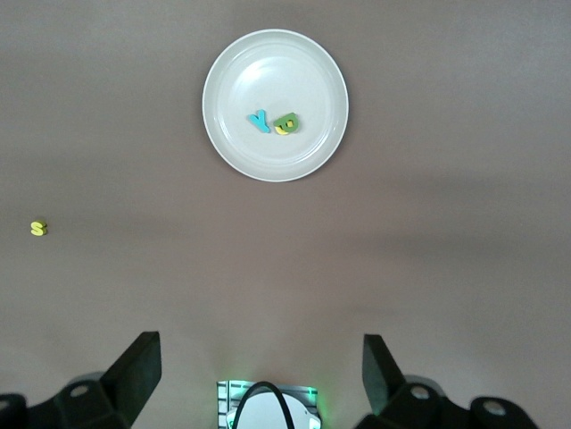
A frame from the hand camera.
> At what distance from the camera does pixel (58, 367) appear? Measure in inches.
26.6 inches
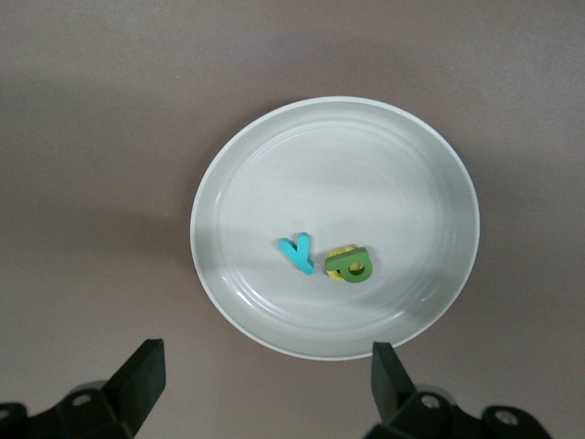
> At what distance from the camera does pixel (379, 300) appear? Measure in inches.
11.0 inches
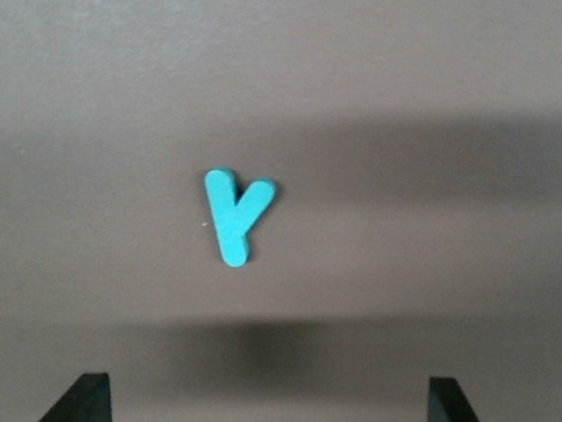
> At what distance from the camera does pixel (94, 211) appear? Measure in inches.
7.9 inches
